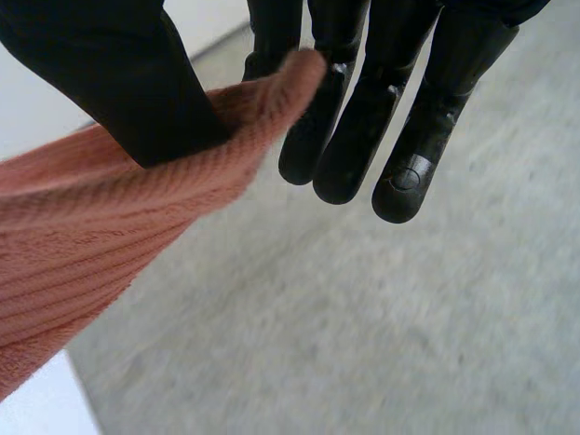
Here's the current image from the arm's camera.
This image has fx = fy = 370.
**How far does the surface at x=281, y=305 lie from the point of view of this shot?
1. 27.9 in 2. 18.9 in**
1

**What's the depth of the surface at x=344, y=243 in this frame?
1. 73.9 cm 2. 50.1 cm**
1

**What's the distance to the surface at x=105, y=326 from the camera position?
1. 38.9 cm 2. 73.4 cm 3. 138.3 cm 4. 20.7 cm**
2

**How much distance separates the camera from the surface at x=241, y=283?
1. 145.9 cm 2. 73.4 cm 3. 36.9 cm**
2

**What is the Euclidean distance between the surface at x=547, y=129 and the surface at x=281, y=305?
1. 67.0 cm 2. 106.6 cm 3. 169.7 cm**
1

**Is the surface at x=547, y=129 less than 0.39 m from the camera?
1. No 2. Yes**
1

